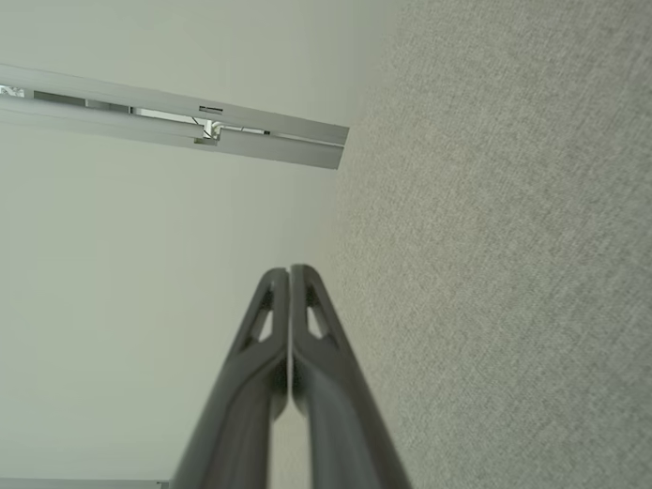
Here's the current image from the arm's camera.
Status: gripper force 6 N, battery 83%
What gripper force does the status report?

6 N

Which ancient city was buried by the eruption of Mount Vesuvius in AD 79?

Pompeii

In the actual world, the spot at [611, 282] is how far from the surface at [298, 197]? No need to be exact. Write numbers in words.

Sixty-six centimetres.

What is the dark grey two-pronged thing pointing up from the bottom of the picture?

the gripper's fingers

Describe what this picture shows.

A wrist camera view tilted sideways shows a plain pale surface with a long slotted metal strip, next to a speckled grey surface.

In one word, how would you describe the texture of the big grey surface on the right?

speckled

